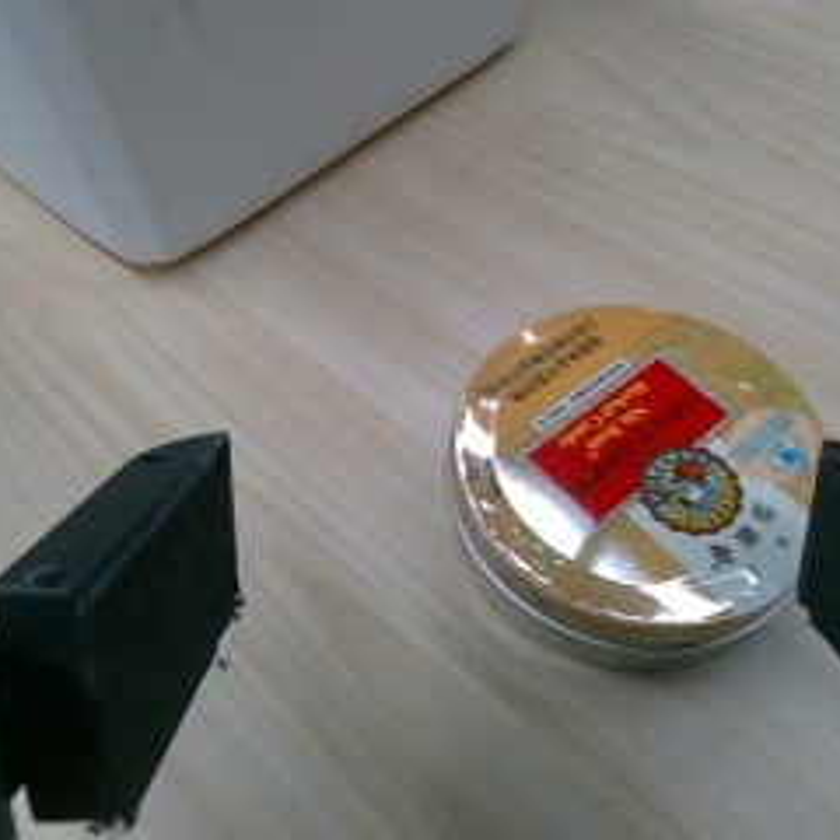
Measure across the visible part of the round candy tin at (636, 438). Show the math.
True size ≈ 7.3 cm
Edges: (599, 663), (658, 308)
Size in the image = sqrt((658 - 599)^2 + (663 - 308)^2) = 360 px
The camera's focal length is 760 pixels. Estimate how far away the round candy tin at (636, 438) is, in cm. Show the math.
Distance from the camera = focal length * true size / size in the image = 760 * 7.3 / 360 = 15.4 cm
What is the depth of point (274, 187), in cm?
20.5
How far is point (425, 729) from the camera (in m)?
0.138
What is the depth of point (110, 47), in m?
0.151
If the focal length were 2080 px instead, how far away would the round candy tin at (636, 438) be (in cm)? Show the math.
Distance from the camera = focal length * true size / size in the image = 2080 * 7.3 / 360 = 42.2 cm
